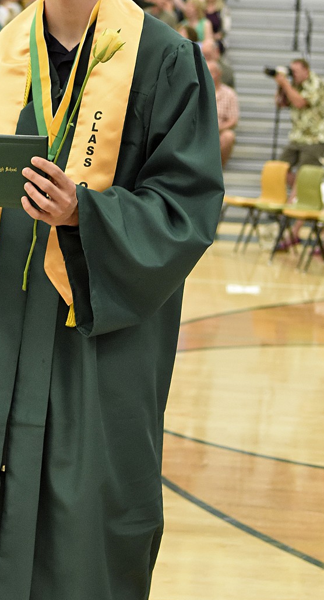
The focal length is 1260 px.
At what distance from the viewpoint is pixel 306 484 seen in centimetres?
522

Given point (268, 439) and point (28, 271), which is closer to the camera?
point (28, 271)

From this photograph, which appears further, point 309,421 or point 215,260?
point 215,260

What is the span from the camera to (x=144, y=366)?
7.93 ft

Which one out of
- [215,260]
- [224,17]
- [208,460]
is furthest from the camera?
[224,17]

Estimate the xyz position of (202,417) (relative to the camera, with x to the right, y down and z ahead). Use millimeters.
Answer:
(196, 570, 6146)

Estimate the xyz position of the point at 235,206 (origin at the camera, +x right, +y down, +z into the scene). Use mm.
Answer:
(799, -1012, 13671)

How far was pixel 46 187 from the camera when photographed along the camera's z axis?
215 cm

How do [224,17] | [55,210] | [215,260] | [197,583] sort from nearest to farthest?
1. [55,210]
2. [197,583]
3. [215,260]
4. [224,17]

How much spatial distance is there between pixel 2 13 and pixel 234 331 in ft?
22.1

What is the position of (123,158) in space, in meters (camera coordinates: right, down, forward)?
(-0.08, -0.28, 2.45)

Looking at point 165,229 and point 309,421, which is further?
point 309,421

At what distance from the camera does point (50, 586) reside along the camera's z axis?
2.40 metres

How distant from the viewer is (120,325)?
7.49 feet

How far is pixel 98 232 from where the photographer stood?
87.9 inches

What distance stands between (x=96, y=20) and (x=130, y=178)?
32cm

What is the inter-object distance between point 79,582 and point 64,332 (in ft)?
1.53

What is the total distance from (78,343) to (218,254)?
9334mm

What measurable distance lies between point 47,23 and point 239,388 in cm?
441

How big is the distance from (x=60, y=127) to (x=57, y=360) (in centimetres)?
45

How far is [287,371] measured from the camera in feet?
23.6

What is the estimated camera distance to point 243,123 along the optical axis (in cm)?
1476

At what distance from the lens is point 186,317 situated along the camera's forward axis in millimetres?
8585
